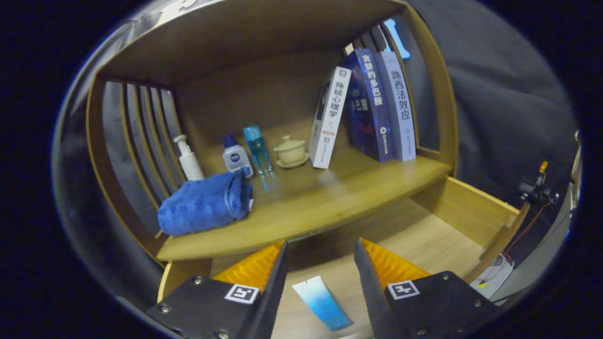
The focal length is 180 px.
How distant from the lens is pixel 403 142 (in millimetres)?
295

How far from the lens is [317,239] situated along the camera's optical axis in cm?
33.3

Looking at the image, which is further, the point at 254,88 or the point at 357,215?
the point at 254,88

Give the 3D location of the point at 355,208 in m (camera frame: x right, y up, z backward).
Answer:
(0.070, -0.058, -0.223)

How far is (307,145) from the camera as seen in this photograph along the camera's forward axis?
0.532m

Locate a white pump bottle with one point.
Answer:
(188, 158)

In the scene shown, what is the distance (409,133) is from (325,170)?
0.192m

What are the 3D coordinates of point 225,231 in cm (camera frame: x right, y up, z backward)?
(-11.8, -10.6, -24.4)

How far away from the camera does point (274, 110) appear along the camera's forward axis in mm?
488

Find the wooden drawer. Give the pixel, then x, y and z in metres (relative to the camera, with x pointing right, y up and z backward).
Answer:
(461, 204), at (0.260, -0.065, -0.206)

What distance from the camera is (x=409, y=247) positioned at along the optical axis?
232mm

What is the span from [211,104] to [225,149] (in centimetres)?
16.9

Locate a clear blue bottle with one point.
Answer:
(257, 149)

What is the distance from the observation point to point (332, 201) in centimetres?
25.5

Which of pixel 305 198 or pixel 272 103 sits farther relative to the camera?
pixel 272 103

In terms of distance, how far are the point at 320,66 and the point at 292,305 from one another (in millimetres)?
656

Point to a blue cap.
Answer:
(229, 141)

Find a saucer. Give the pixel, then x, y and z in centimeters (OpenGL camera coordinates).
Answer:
[294,165], at (-1.7, 1.1, -43.7)

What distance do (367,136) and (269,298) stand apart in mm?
368

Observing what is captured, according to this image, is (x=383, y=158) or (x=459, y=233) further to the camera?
(x=383, y=158)

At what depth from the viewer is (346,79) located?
32.1cm

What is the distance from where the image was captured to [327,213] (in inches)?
9.01

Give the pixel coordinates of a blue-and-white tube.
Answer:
[321, 303]
